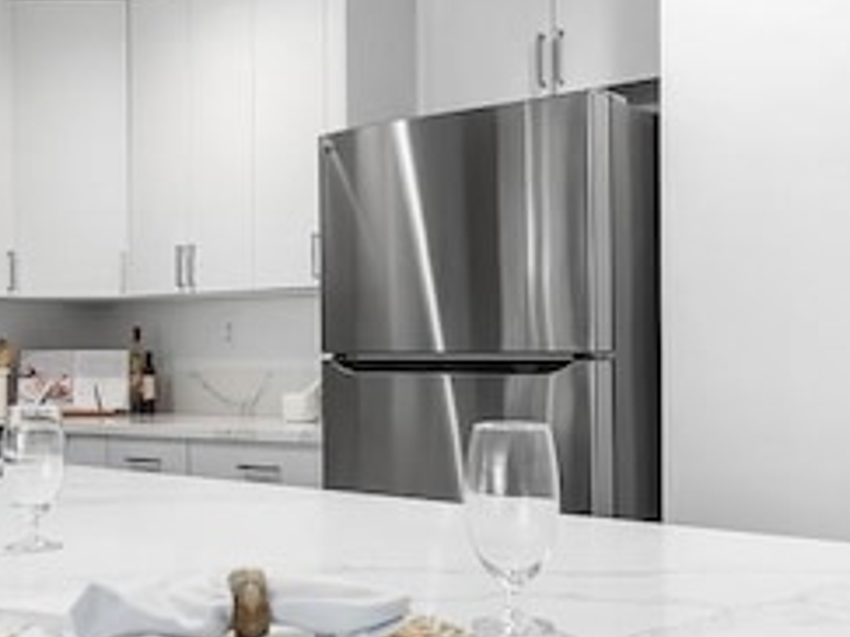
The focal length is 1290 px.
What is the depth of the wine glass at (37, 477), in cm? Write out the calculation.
Edge pixels: (33, 401), (33, 551)
Real size ~ 16.4 cm
Apparent size = 551 - 401 = 150 px
Depth = focal length * real size / apparent size = 1290 * 16.4 / 150 = 141.0 cm
